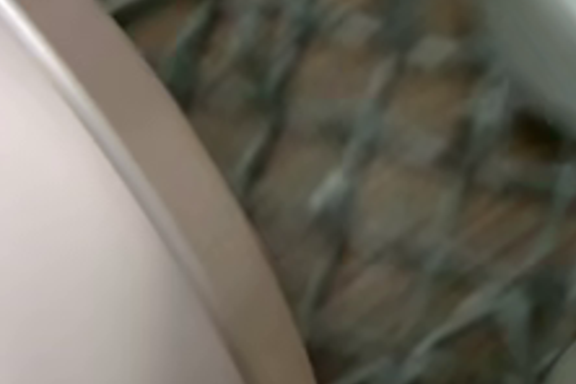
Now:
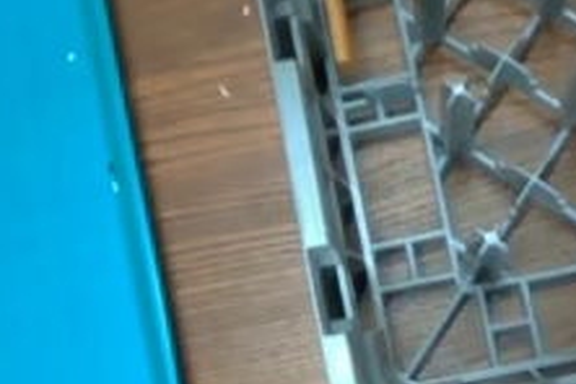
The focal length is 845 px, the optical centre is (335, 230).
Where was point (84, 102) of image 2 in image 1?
out of view
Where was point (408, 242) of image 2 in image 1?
out of view
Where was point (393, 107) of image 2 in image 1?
out of view
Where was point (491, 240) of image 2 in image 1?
out of view
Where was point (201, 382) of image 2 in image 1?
out of view
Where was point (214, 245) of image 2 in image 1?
out of view
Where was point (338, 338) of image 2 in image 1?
out of view
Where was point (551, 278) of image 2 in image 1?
out of view
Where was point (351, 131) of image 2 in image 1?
out of view
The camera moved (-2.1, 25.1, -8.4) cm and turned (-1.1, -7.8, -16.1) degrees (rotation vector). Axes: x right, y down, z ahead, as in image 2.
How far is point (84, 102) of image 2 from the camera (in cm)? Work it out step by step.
Same point in image 1: out of view, so can't triangulate
Depth ≈ 40.5 cm
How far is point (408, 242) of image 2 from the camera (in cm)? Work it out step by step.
Same point in image 1: out of view, so can't triangulate
Depth ≈ 35.8 cm
